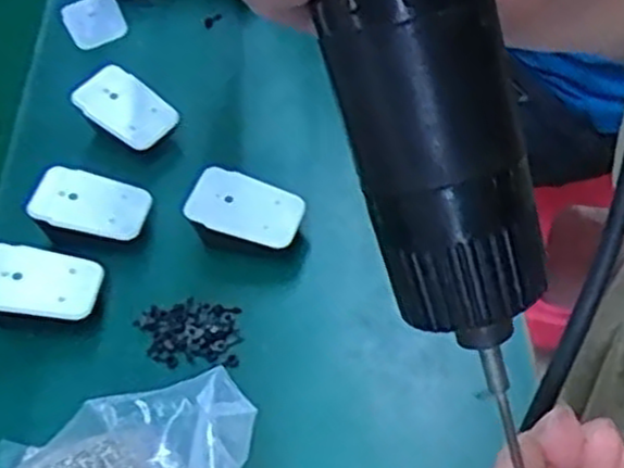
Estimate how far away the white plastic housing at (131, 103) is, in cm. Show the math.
Opposite edges: (88, 79), (163, 139)
Real size: about 7.0 cm
Apparent size = sqrt((163 - 88)^2 + (139 - 79)^2) = 96 px
Focal length: about 850 px
Distance from the camera = focal length * real size / apparent size = 850 * 7.0 / 96 = 62.0 cm
